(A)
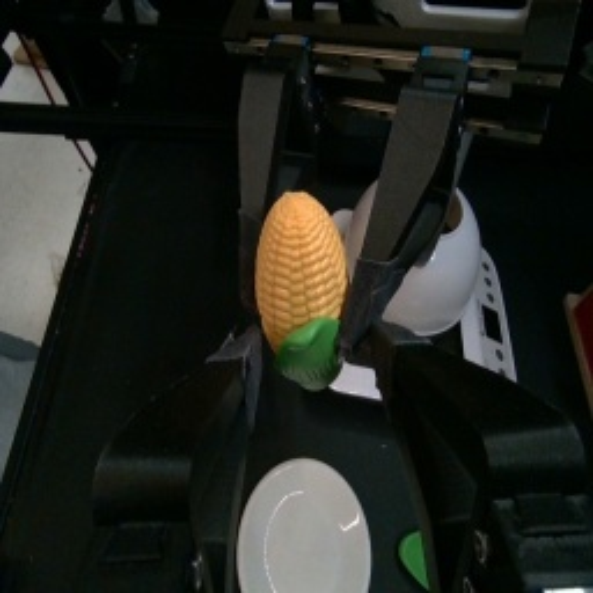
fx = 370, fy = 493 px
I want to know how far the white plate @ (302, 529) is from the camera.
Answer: 27.1 centimeters
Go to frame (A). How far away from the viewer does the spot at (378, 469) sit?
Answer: 29.7 centimeters
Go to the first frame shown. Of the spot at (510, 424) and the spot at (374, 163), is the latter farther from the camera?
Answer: yes
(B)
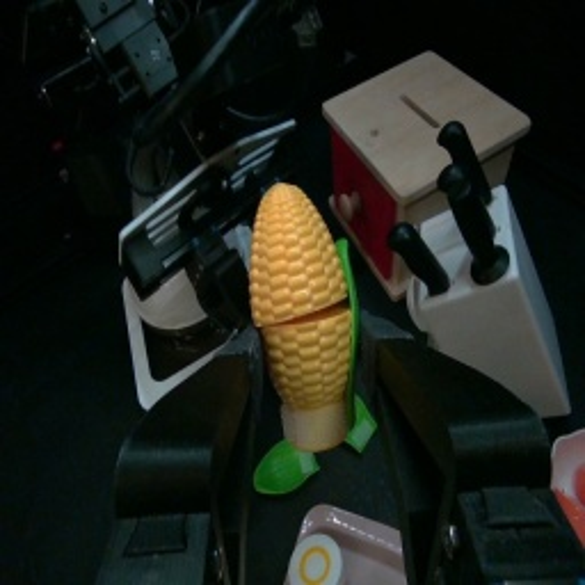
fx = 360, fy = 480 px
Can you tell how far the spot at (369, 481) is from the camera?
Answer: 29.2 centimeters
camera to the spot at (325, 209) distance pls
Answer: 46.6 centimeters
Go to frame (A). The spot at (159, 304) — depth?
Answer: 35.5 centimeters
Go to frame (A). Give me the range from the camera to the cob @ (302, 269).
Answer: 12.9 centimeters
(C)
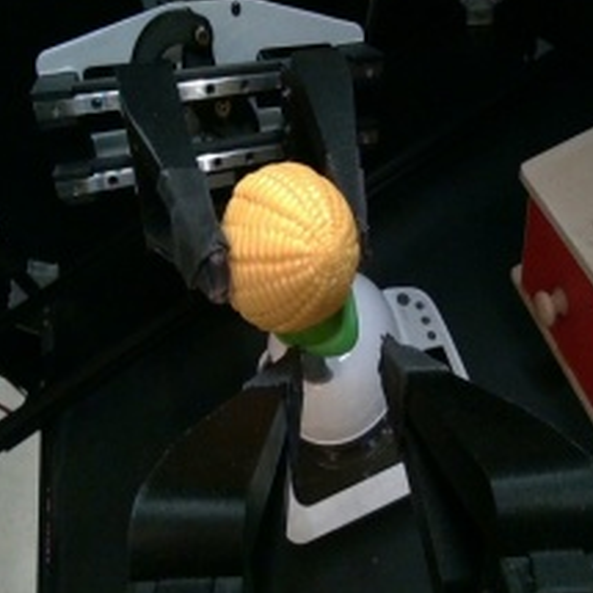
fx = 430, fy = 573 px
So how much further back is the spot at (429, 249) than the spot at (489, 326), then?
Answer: 7.2 centimeters
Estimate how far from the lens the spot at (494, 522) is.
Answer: 7.0 centimeters
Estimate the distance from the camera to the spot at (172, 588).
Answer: 7.1 centimeters
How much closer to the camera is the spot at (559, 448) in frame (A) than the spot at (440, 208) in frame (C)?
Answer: 42.9 centimeters
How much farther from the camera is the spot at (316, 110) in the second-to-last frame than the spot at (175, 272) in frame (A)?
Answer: 22.1 centimeters
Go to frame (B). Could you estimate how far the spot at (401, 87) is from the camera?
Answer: 38.9 centimeters
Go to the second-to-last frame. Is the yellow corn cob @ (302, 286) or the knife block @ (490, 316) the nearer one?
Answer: the yellow corn cob
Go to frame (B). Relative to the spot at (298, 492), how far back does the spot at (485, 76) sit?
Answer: 16.0 centimeters
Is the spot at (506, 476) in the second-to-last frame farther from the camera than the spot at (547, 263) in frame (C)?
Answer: no
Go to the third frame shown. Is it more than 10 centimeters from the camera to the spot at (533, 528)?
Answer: no
